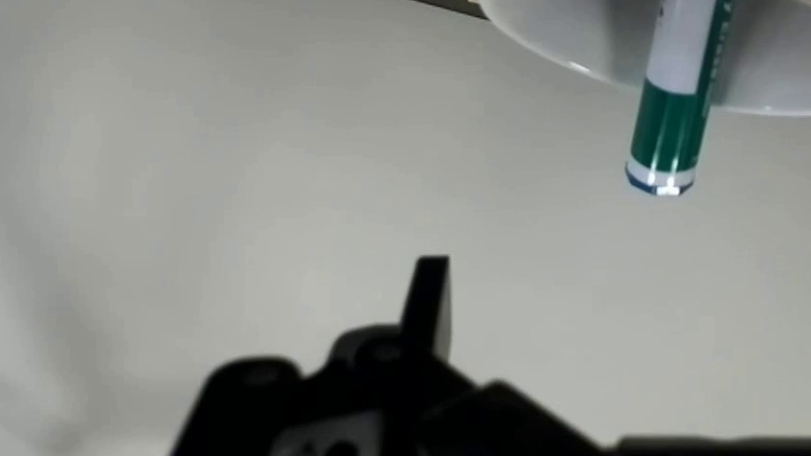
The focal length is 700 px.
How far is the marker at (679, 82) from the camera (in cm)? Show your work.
Physical size: about 1.7 cm
Opposite edges: (646, 75), (712, 90)
Apparent size = sqrt((712 - 646)^2 + (90 - 75)^2) = 68 px
Distance from the camera = focal length * physical size / apparent size = 700 * 1.7 / 68 = 17.5 cm
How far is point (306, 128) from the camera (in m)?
0.652
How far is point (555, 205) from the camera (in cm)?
63.4
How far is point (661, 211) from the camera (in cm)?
62.8
